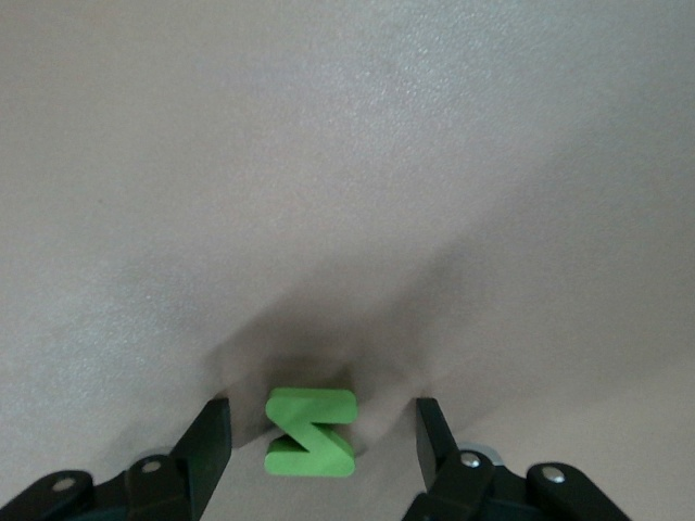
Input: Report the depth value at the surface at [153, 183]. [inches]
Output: 6 in
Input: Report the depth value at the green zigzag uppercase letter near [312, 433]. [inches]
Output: 6 in
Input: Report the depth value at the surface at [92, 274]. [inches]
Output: 6 in
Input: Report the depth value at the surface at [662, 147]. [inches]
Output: 6 in
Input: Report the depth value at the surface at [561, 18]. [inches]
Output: 5 in
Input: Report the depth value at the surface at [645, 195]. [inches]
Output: 6 in
